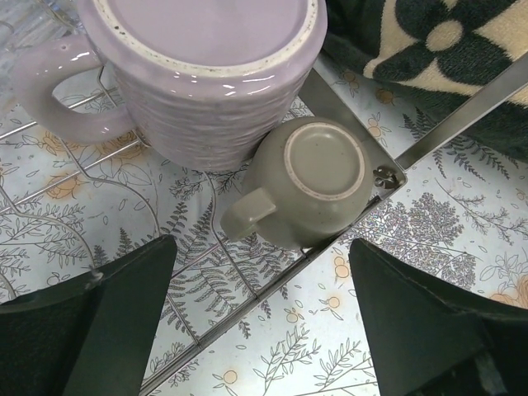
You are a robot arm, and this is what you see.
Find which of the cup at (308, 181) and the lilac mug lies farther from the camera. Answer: The cup.
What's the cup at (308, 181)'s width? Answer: Around 5.8 centimeters, I'd say.
